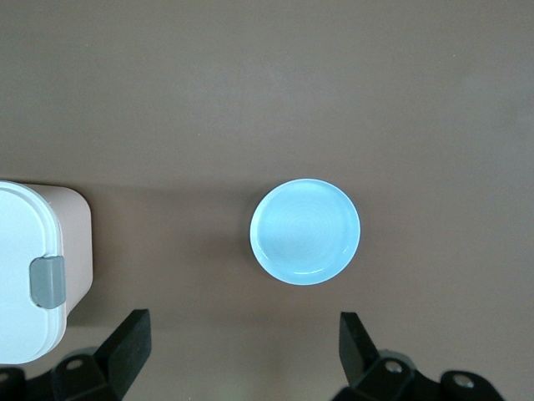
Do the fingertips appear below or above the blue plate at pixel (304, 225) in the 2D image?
Below
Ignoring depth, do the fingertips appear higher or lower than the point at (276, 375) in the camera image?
Higher
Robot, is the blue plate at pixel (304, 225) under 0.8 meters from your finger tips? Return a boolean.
True
